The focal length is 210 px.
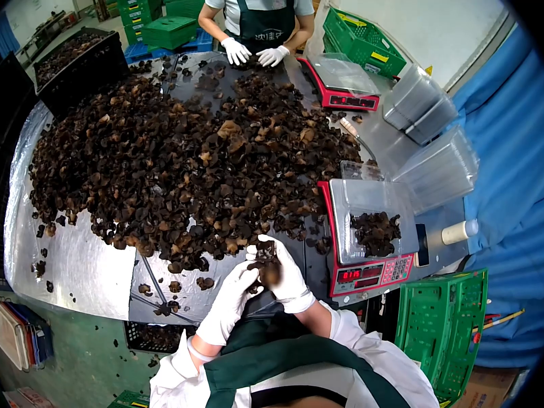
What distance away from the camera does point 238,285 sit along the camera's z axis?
1.205 feet

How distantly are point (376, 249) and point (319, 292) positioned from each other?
206 millimetres

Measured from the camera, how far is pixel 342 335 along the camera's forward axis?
33.2cm

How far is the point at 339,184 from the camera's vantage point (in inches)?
20.62

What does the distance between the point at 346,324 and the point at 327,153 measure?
20.46 inches

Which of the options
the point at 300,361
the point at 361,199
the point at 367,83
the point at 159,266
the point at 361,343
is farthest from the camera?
the point at 367,83

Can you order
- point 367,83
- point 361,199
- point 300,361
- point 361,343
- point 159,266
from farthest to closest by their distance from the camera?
1. point 367,83
2. point 361,199
3. point 159,266
4. point 361,343
5. point 300,361

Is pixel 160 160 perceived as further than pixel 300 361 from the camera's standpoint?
Yes

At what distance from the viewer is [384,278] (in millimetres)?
530

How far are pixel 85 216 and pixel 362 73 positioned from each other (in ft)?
4.020

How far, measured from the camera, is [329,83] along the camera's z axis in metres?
0.689

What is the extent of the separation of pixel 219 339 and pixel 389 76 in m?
1.648

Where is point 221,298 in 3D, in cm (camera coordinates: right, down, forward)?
(-9.2, 17.7, 35.7)

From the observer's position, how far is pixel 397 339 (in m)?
0.510

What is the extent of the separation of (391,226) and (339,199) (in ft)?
0.514

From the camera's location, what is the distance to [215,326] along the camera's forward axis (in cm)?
32.4

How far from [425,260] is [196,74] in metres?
1.200

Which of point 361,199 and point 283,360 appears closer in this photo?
point 283,360

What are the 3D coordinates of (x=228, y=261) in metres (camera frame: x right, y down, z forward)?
(-0.112, 0.149, 0.524)

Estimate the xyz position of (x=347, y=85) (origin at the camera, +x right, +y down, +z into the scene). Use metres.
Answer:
(0.315, -0.480, 0.717)

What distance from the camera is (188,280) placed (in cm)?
48.6

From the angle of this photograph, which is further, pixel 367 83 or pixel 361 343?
pixel 367 83

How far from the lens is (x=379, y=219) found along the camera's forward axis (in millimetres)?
466
